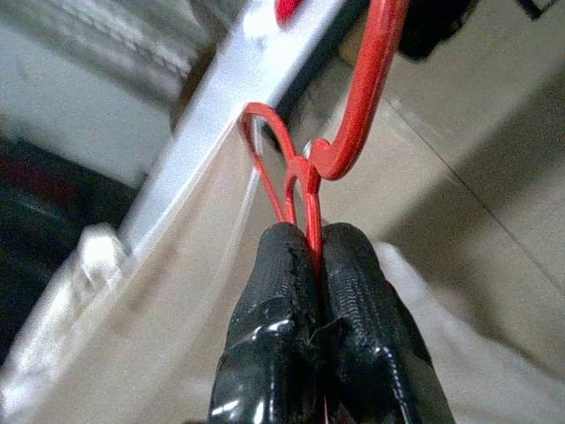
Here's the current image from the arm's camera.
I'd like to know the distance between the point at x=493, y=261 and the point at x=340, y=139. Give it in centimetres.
about 90.4 centimetres
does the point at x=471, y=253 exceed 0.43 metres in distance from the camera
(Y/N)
Y
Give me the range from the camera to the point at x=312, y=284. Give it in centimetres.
about 6.9 centimetres
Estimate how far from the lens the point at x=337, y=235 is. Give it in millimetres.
about 83 millimetres
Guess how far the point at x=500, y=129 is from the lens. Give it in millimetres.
about 909 millimetres
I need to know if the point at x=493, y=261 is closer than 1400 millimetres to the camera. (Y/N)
Y
